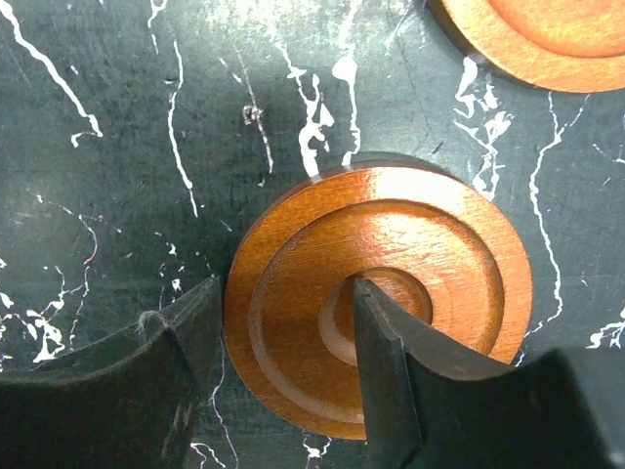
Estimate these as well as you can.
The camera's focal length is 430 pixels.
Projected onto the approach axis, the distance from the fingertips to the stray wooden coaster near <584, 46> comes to 1.5 in.
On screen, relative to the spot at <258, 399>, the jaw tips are higher.
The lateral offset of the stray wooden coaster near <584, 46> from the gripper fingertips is 3.5 in to the right.
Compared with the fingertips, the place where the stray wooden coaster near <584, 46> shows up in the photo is higher.
